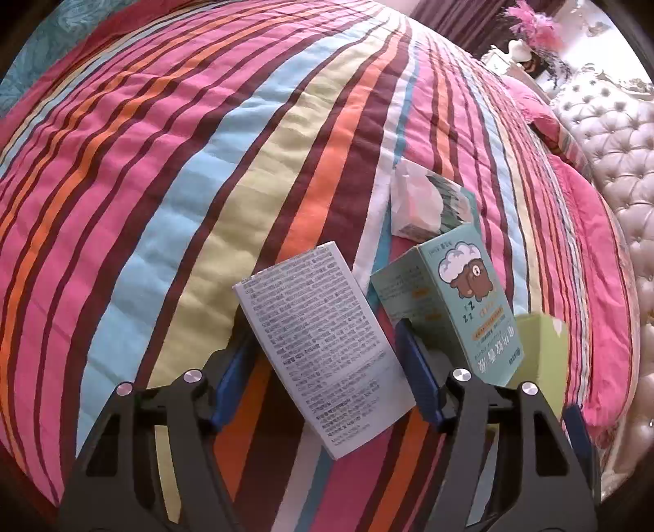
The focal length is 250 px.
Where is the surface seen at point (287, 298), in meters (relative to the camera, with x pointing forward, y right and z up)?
(0.095, -0.015, -0.012)

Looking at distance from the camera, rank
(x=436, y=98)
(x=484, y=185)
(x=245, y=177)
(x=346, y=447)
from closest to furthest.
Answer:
(x=346, y=447) < (x=245, y=177) < (x=484, y=185) < (x=436, y=98)

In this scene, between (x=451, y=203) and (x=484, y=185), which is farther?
(x=484, y=185)

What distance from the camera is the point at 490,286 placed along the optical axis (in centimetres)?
10.2

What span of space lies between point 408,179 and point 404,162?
1.5 centimetres

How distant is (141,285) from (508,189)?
358 mm

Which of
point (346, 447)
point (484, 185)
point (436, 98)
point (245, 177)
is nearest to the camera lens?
point (346, 447)

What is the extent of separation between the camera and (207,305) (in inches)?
4.24

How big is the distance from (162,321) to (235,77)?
0.659 feet

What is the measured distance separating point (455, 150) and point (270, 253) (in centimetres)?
22.0

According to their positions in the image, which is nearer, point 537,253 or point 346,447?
point 346,447

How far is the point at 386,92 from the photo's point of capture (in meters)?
0.214

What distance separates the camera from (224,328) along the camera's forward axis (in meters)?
0.107

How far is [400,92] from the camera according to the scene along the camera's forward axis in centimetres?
22.4

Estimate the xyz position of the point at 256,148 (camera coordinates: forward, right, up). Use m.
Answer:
(0.143, -0.045, 0.075)

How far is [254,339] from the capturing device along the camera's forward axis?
101mm

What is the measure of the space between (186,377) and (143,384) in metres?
0.044

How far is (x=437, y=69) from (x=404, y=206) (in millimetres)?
421

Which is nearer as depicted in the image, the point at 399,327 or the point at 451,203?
the point at 399,327

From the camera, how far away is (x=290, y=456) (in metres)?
0.095

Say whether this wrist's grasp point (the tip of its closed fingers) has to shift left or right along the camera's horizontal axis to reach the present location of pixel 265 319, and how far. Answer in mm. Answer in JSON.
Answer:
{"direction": "left", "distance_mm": 22}

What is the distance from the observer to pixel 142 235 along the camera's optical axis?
0.347 ft

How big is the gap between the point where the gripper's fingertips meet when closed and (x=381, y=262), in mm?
50

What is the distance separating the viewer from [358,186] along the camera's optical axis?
0.512 feet

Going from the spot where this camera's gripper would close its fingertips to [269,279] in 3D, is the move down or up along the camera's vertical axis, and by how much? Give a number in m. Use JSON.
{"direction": "up", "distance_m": 0.030}

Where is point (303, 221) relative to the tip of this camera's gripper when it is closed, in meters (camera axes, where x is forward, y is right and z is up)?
(0.006, -0.012, 0.060)

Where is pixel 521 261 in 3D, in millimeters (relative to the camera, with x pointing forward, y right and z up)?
(197, 196, 5)
